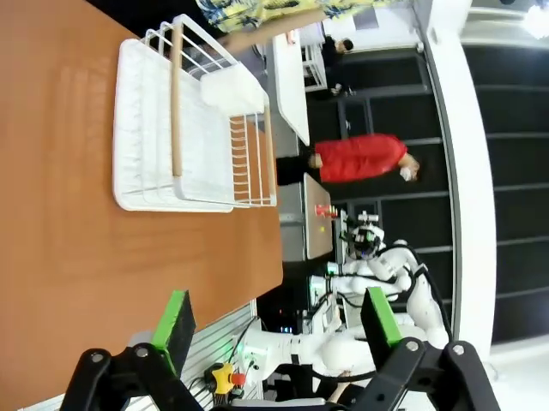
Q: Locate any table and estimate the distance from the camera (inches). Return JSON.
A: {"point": [51, 223], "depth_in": 13.2}
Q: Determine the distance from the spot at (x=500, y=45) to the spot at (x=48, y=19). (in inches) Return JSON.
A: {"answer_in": 228.0}
